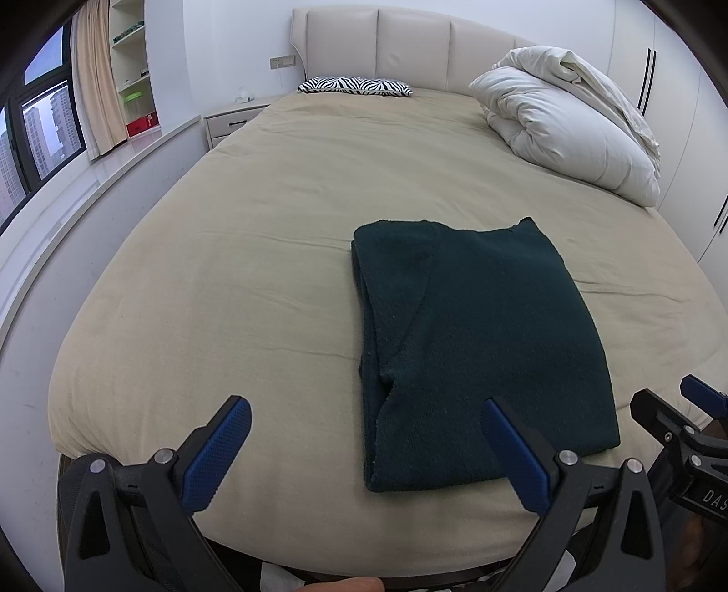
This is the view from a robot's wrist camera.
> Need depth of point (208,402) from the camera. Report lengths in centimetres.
19.0 centimetres or so.
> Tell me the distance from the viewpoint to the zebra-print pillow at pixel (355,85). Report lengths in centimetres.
About 109.1 centimetres from the camera.
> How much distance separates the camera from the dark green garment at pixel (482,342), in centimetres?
The dark green garment at pixel (482,342) sits about 20.7 centimetres away.
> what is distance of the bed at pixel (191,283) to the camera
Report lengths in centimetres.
The camera is 26.5 centimetres from the bed at pixel (191,283).
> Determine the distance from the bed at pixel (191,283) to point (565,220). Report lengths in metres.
~0.610 metres
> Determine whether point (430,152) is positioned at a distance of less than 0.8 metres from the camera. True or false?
true
